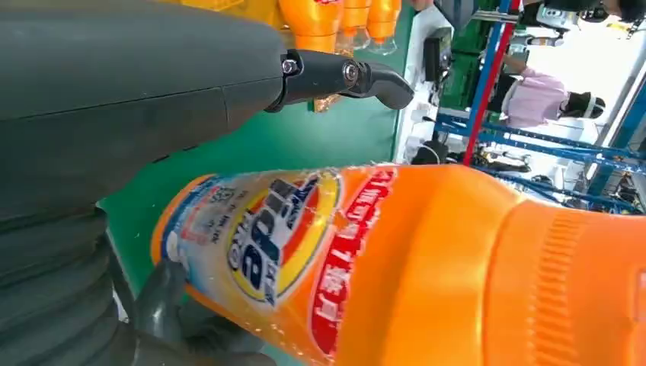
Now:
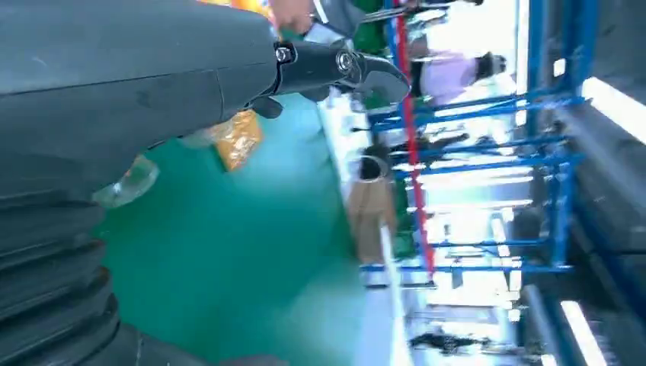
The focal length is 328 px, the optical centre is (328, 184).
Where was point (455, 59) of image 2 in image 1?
[549, 87]
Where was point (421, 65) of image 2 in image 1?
[513, 81]
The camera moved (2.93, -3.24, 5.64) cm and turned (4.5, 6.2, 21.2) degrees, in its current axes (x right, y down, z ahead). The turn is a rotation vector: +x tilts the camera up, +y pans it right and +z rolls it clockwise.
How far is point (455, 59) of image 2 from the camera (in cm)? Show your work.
In image 1: (549, 87)
Lens distortion: small
Without the rotation = (549, 87) rotated by (-4.5, -6.2, -21.2) degrees = (456, 58)
Shift in x = 456 - 455 = 1 px, too small to triangulate
Depth ≈ 217.7 cm
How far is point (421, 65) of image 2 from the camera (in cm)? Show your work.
In image 1: (513, 81)
Lens distortion: small
Without the rotation = (513, 81) rotated by (-4.5, -6.2, -21.2) degrees = (425, 63)
Shift in x = 425 - 421 = 4 px, too small to triangulate
Depth ≈ 226.3 cm
